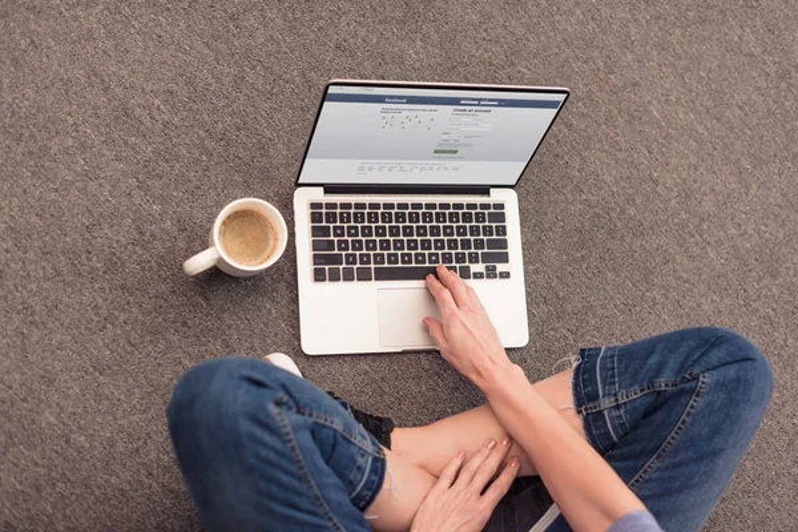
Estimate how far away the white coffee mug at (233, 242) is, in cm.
99.9
